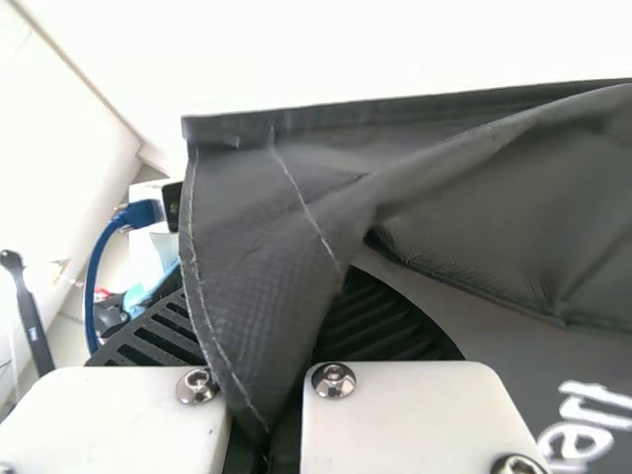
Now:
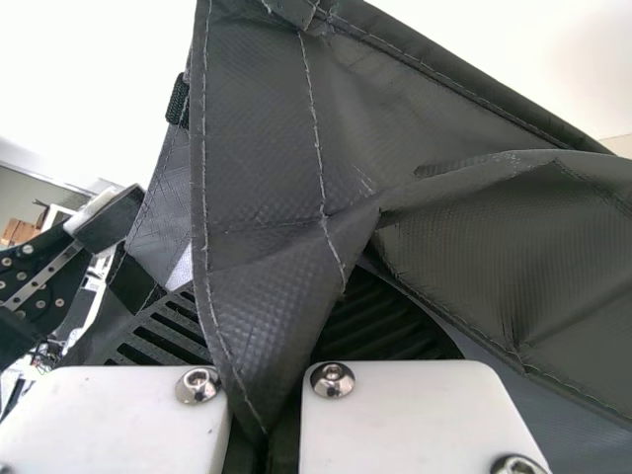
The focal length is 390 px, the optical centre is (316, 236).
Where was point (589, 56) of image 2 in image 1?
out of view
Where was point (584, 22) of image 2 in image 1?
out of view
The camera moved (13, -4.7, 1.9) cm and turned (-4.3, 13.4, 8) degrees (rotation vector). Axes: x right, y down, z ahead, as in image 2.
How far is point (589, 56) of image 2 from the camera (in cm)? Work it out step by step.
Match in image 1: out of view, so can't triangulate
Depth by eye ≈ 33.1 cm
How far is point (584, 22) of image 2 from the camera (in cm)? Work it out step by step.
Match in image 1: out of view, so can't triangulate
Depth by eye ≈ 30.4 cm
